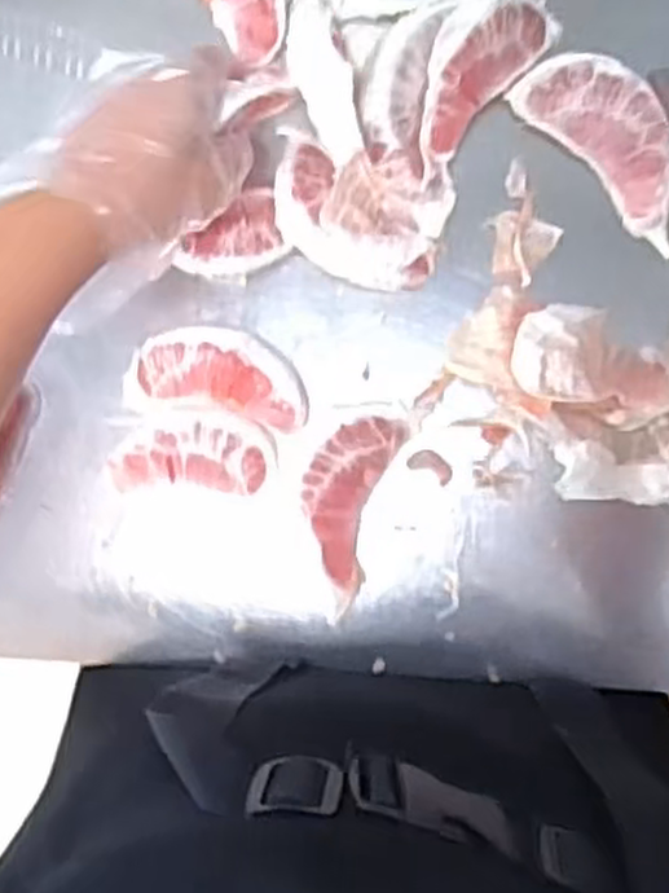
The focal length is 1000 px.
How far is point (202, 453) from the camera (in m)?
0.52
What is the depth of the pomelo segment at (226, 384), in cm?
53.9
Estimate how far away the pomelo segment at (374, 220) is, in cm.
51.9
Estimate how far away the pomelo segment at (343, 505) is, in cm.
52.5
